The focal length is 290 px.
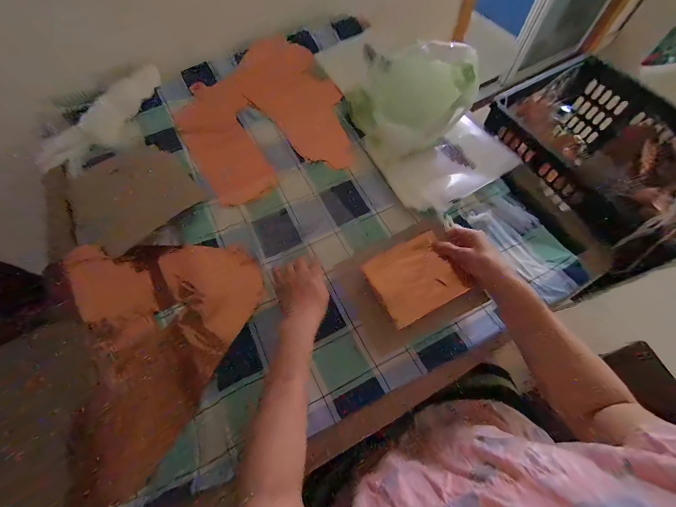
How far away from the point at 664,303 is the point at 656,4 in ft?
1.49

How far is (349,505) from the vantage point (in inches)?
13.15

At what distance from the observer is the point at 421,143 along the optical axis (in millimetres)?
601

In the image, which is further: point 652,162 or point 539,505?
point 652,162

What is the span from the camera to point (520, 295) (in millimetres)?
421

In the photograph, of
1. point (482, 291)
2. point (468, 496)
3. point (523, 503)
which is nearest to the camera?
point (523, 503)

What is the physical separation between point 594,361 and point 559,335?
4.4 cm

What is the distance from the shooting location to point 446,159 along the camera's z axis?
596mm

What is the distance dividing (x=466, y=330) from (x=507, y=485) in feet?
0.71

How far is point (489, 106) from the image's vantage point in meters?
0.63

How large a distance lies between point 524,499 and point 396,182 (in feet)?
1.64

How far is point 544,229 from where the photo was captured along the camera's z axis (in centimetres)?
53.9

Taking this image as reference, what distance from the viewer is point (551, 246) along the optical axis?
521 millimetres

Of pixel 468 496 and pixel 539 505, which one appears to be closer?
pixel 539 505

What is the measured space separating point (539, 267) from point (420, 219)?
8.61 inches

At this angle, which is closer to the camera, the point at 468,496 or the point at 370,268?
the point at 468,496

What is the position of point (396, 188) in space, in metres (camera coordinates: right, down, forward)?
(0.121, -0.133, 0.597)

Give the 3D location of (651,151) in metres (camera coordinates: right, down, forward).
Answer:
(0.670, -0.218, 0.618)

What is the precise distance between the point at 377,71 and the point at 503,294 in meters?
0.49

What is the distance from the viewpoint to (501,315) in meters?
0.44

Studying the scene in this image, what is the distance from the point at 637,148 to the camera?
2.118 ft

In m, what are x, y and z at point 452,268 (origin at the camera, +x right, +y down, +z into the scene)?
(0.188, 0.024, 0.475)

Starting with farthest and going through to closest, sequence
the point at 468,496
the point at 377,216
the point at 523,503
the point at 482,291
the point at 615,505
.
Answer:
the point at 377,216
the point at 482,291
the point at 468,496
the point at 523,503
the point at 615,505
